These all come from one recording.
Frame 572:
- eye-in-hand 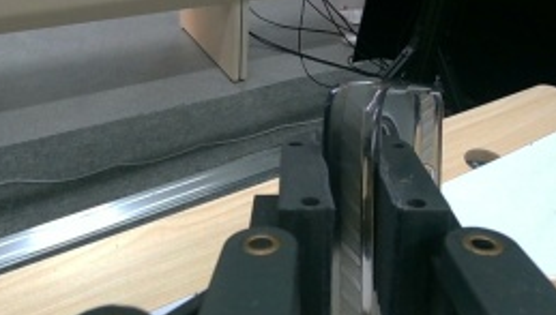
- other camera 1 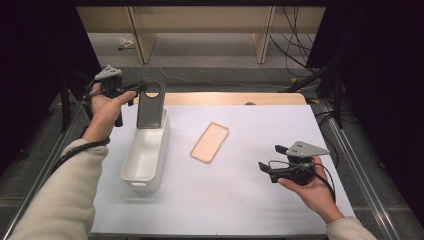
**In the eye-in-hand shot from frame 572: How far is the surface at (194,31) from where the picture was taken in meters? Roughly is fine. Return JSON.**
{"result_m": 2.08}

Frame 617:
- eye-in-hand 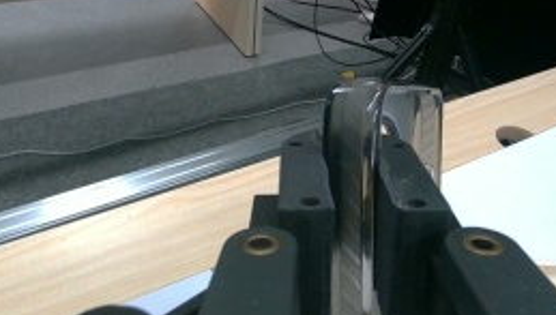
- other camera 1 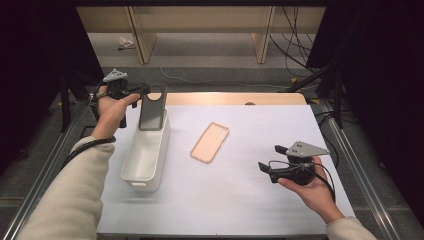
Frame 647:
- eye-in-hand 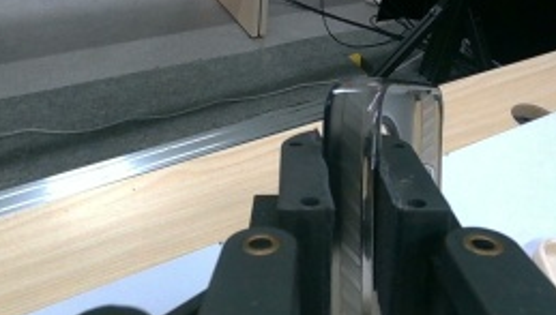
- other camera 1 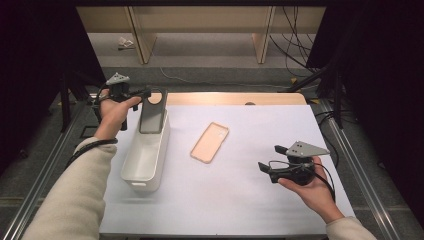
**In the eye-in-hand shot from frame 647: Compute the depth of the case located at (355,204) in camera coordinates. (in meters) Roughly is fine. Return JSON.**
{"result_m": 0.10}

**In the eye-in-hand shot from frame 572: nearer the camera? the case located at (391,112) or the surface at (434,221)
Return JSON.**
{"result": "surface at (434,221)"}

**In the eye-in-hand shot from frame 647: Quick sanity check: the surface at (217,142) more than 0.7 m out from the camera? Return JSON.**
{"result": true}

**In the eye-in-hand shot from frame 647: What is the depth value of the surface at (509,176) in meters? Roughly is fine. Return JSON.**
{"result_m": 0.37}

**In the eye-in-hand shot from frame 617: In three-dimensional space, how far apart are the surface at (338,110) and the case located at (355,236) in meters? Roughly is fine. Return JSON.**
{"result_m": 0.03}

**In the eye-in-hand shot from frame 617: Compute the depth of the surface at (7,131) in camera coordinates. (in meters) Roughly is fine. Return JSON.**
{"result_m": 1.46}

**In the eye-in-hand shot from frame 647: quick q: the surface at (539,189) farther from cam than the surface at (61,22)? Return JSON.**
{"result": false}

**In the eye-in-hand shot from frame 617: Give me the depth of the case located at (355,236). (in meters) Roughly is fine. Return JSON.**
{"result_m": 0.10}

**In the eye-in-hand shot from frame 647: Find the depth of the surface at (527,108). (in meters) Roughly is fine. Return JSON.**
{"result_m": 0.47}

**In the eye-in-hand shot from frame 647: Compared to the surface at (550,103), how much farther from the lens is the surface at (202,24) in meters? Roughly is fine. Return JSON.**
{"result_m": 1.39}

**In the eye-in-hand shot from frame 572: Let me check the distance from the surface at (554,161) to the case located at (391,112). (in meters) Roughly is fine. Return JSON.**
{"result_m": 0.47}

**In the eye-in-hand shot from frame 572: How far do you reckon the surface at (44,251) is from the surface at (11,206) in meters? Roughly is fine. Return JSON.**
{"result_m": 0.21}

